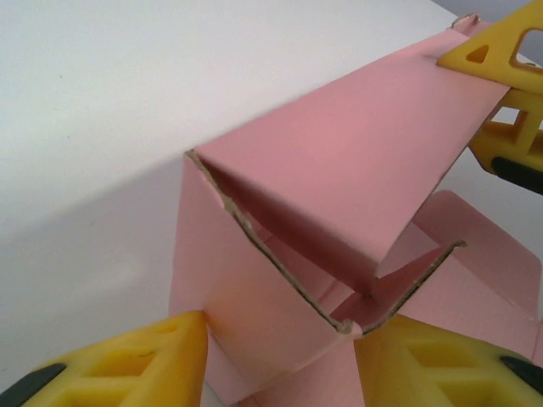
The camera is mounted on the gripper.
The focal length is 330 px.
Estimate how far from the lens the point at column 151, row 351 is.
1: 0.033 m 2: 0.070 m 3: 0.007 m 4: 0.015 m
2
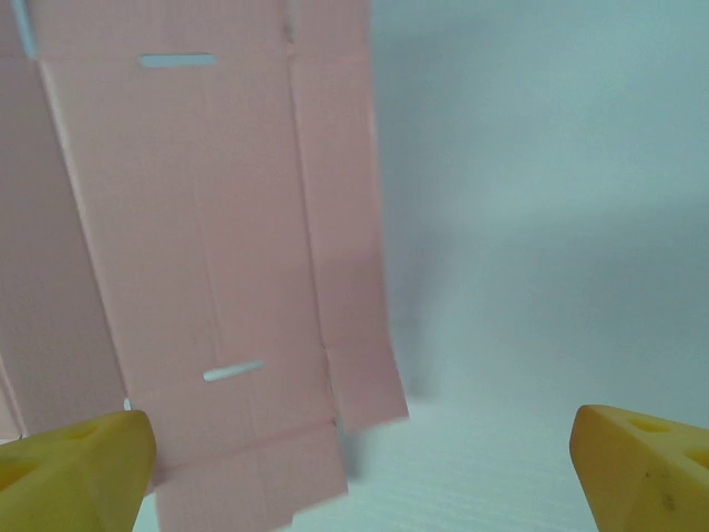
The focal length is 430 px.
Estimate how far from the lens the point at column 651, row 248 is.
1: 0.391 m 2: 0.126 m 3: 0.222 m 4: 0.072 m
3
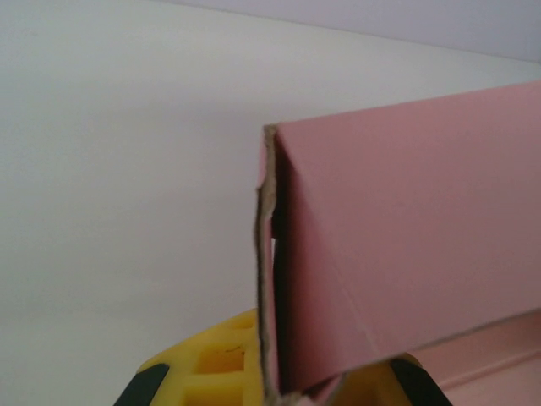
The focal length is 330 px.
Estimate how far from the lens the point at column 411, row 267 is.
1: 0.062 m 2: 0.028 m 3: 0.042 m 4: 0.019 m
1
